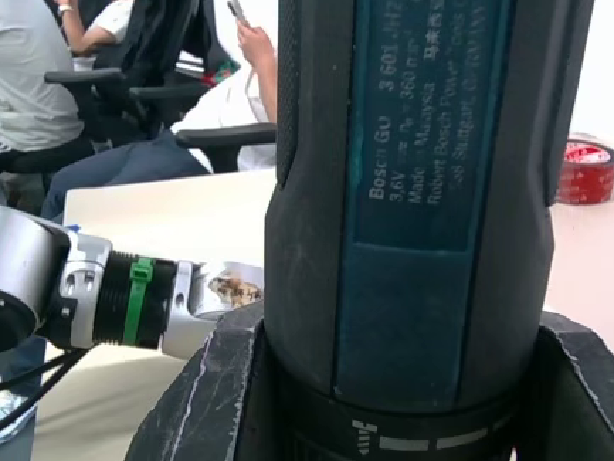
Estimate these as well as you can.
Q1. Compute the depth of the spot at (462,304) in camera coordinates.
A: 12cm B: 6cm C: 17cm D: 9cm
A1. B: 6cm

Q2. dist the spot at (367,378) to the spot at (243,317)?
A: 2cm B: 4cm
A2. A: 2cm

Q3. Find the distance between the spot at (367,378) and the camera.
A: 7cm B: 14cm
A3. A: 7cm

Q4. Estimate depth: the spot at (369,324).
A: 3cm B: 6cm C: 2cm D: 1cm
A4. B: 6cm

Q5. Give the depth of the spot at (319,153) relative to the camera.
A: 3cm B: 2cm C: 6cm
A5. C: 6cm

